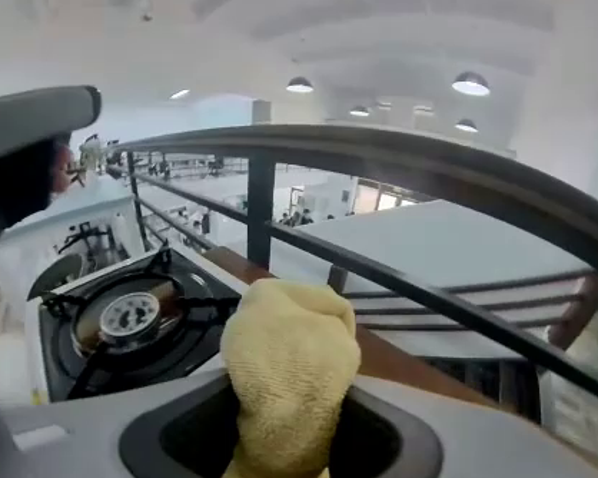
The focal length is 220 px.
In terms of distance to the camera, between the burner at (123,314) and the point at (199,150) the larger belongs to the point at (199,150).
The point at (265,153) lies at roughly 0.455 m from the camera.
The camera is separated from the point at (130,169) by 1.285 m.
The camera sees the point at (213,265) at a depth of 0.298 m.
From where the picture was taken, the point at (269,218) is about 0.540 m away.
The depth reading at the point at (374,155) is 0.317 m.
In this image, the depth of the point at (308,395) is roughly 0.072 m.
